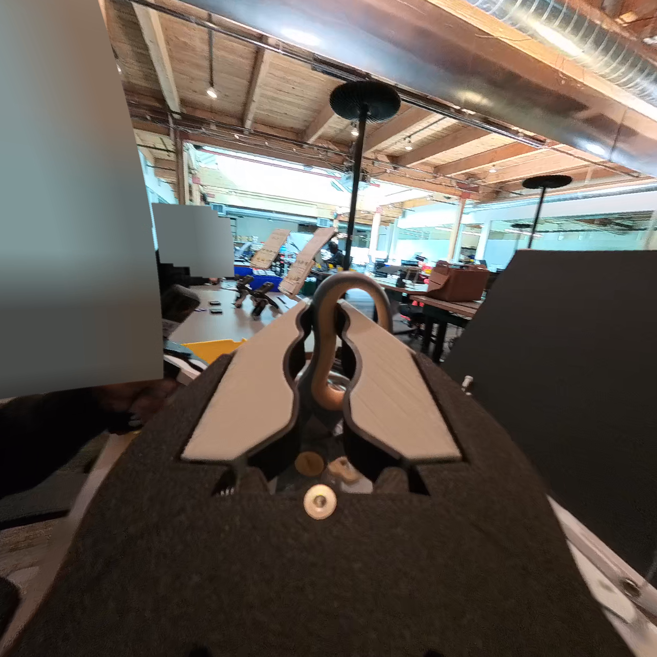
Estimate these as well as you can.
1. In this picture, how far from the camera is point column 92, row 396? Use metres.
Around 0.317 metres
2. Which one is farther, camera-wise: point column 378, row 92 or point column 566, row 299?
Point column 378, row 92
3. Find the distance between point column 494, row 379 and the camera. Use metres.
Around 0.405 metres
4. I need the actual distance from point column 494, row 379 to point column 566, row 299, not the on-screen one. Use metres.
Around 0.140 metres
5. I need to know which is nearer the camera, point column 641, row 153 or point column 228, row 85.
Point column 641, row 153
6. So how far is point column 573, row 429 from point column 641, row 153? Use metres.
Around 5.341 metres
